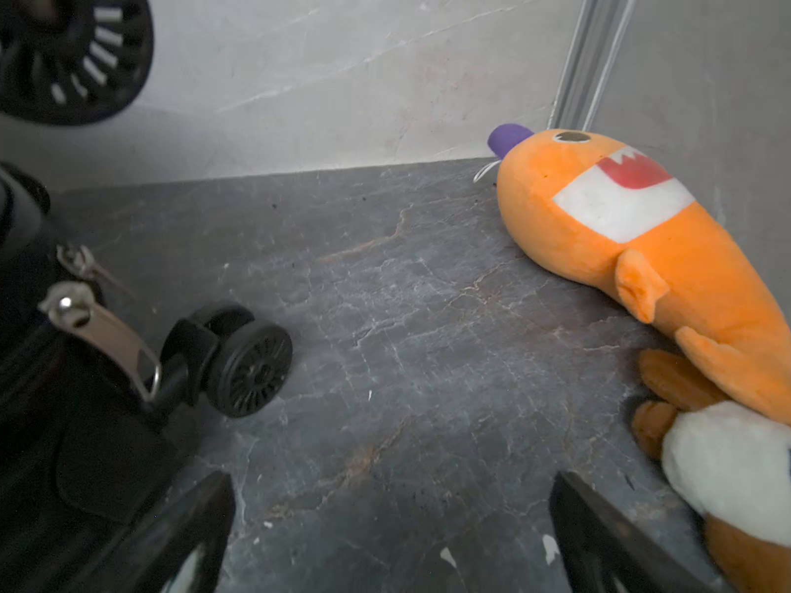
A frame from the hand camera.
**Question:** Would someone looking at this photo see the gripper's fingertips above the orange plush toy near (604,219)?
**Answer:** No.

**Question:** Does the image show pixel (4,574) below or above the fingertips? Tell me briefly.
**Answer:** In the image, pixel (4,574) is below the fingertips.

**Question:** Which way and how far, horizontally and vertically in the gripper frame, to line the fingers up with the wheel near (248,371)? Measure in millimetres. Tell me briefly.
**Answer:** Move the gripper 79 mm left and 22 mm down.

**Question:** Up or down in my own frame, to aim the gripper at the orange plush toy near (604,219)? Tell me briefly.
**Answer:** Move the gripper up.

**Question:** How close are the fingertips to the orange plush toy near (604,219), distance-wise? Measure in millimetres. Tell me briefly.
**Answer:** Roughly 197 mm.

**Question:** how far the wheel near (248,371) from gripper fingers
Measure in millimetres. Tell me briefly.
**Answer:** 112 mm in a straight line.

